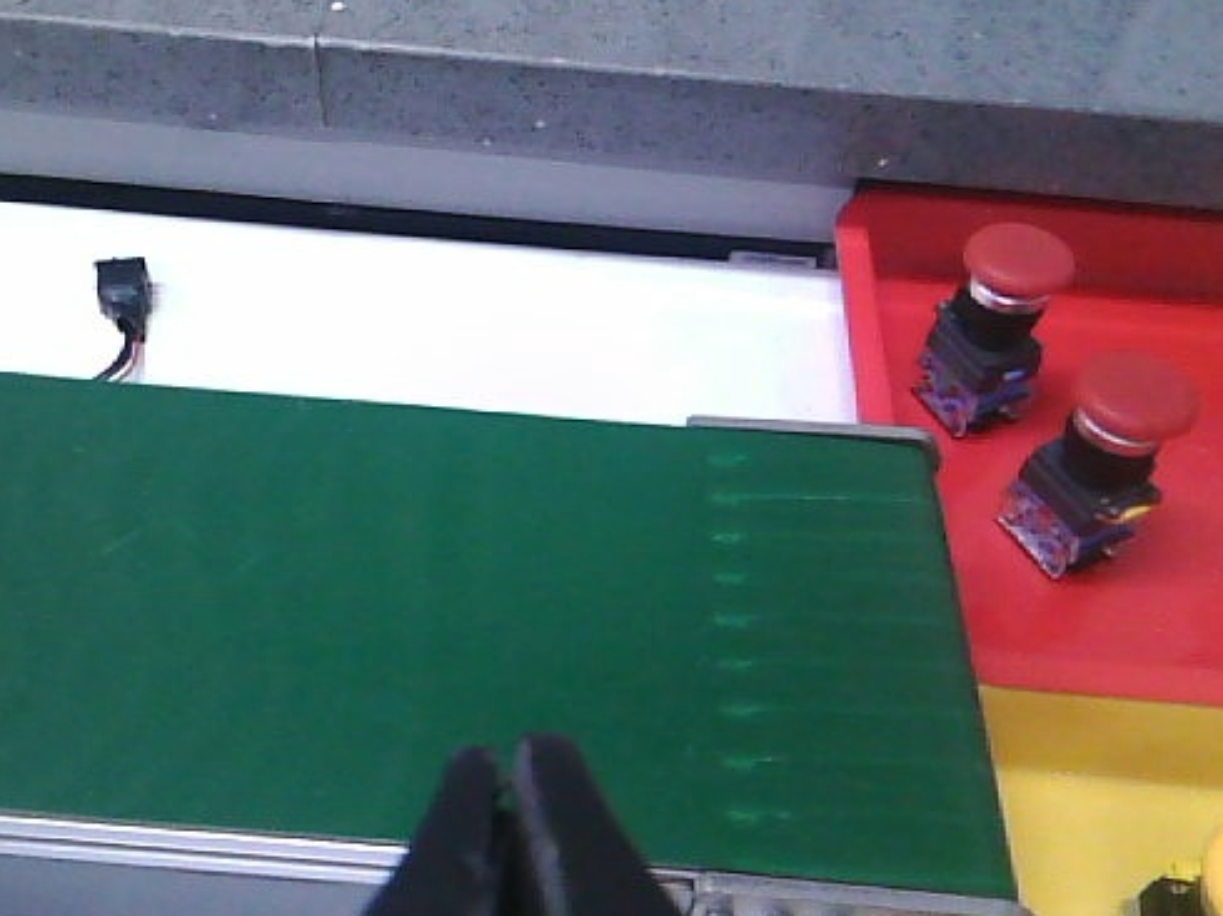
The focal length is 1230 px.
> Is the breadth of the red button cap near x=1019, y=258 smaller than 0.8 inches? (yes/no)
no
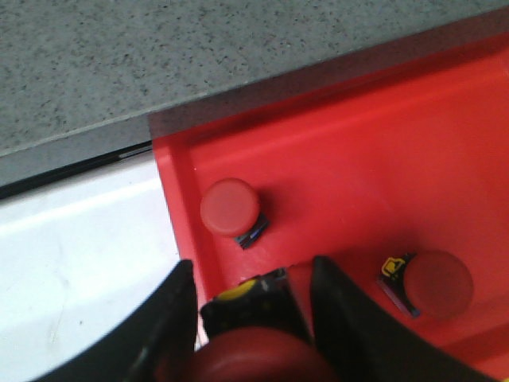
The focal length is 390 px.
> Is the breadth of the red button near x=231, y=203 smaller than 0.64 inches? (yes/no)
no
